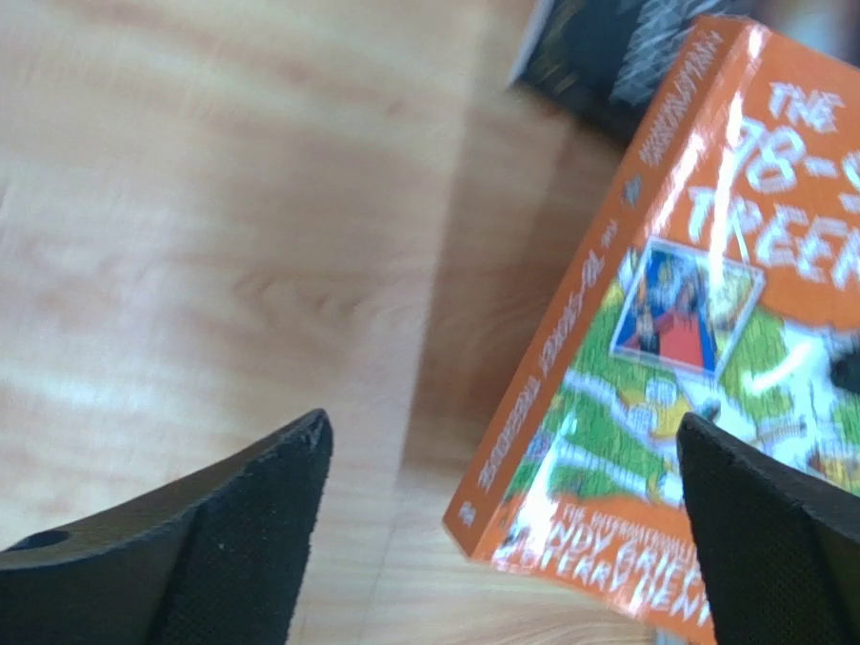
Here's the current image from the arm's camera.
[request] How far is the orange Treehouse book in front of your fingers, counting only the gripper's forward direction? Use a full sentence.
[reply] In the pointing direction, the distance still to close between the jaws and the orange Treehouse book is 66 millimetres.
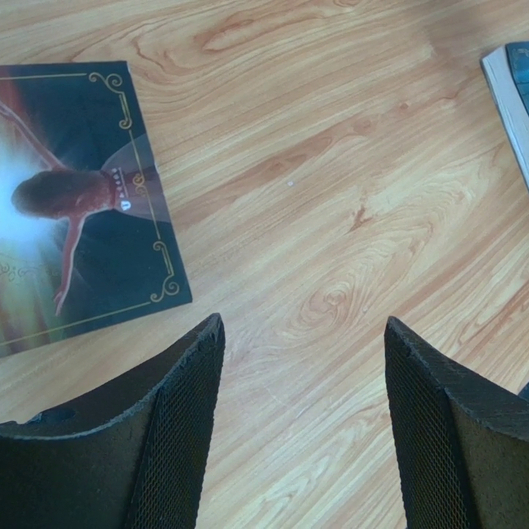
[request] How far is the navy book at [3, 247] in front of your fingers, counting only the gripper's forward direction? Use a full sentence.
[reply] In the pointing direction, the distance still to close between the jaws and the navy book at [3, 247] is 79 millimetres.
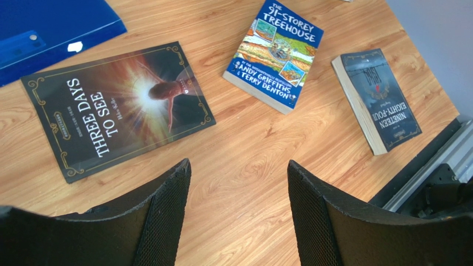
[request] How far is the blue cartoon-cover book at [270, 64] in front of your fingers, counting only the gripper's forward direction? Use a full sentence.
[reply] In the pointing direction, the distance still to close between the jaws and the blue cartoon-cover book at [270, 64] is 282 millimetres.
